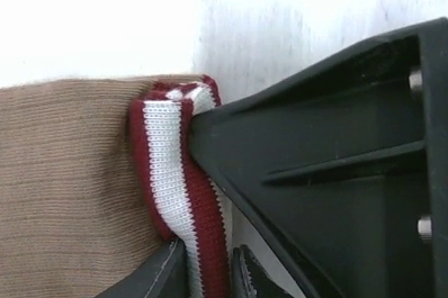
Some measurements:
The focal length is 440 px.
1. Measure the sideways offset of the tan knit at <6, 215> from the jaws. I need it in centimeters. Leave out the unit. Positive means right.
-6.0
